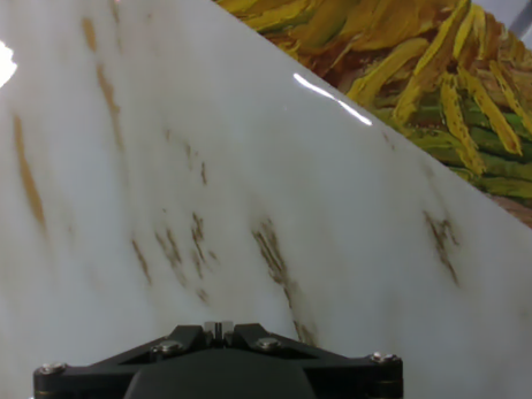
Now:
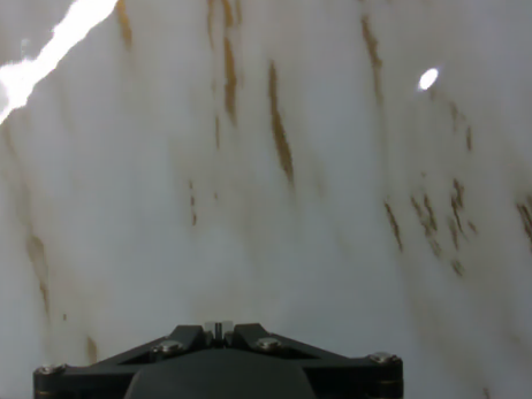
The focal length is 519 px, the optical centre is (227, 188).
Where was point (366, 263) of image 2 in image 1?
[119, 299]
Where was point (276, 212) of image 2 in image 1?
[32, 257]
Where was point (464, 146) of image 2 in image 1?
[200, 181]
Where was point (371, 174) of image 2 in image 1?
[117, 213]
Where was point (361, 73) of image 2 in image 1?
[100, 118]
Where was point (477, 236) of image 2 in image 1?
[218, 264]
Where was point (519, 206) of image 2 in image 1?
[255, 233]
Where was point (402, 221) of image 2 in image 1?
[149, 256]
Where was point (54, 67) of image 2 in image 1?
out of view
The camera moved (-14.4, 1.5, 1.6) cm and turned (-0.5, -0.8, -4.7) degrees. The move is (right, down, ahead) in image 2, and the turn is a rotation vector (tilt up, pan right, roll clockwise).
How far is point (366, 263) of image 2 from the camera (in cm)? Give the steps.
Match in image 1: (119, 299)
Lens distortion: small
Without the rotation = (119, 299) rotated by (0.5, 0.8, 4.7) degrees = (118, 285)
Parallax in x = 118 - 366 = -248 px
Pixels from centre = 118 - 227 = -109 px
Depth = (focal length × move right - pixels from centre × move ahead) / parallax = (519 × (-14.4) - (-109) × 1.6) / (-248) = (-7473.6 - (-174.4)) / (-248) = -7299.2 / (-248) = 29.4 cm
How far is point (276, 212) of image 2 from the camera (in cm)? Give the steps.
Match in image 1: (32, 257)
Lens distortion: small
Without the rotation = (32, 257) rotated by (0.5, 0.8, 4.7) degrees = (36, 236)
Parallax in x = 36 - 276 = -240 px
Pixels from centre = 36 - 227 = -191 px
Depth = (focal length × move right - pixels from centre × move ahead) / parallax = (519 × (-14.4) - (-191) × 1.6) / (-240) = (-7473.6 - (-305.6)) / (-240) = -7168 / (-240) = 29.9 cm
